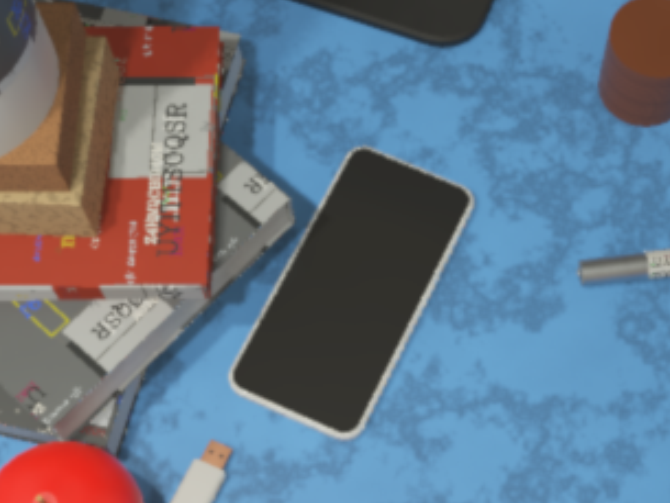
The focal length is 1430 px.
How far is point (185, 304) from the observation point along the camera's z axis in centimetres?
70.1

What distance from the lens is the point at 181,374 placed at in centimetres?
73.4

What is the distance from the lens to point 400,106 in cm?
79.0

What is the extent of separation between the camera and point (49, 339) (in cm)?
68.7

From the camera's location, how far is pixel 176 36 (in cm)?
73.3

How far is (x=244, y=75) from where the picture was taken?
803 mm
